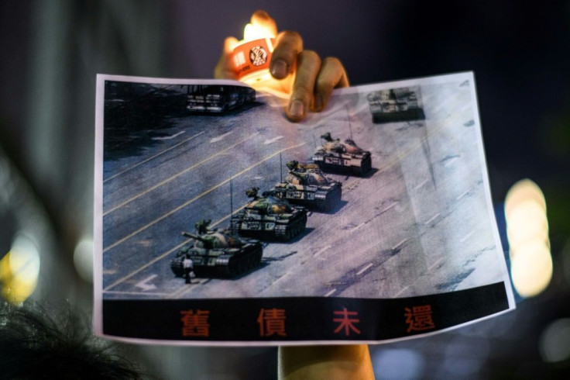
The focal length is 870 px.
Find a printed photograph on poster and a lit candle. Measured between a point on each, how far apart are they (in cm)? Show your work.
Printed photograph on poster: at (290, 194), depth: about 64.1 cm
Lit candle: at (253, 55), depth: about 68.9 cm
Gap across the image: about 11.3 cm
Depth gap = 68.9 - 64.1 = 4.8 cm
Straight-line distance = sqrt(gap across the image^2 + depth gap^2) = sqrt(11.3^2 + 4.8^2) = 12.3 cm
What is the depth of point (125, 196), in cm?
61.6
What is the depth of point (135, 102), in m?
0.645
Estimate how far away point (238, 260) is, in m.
0.606
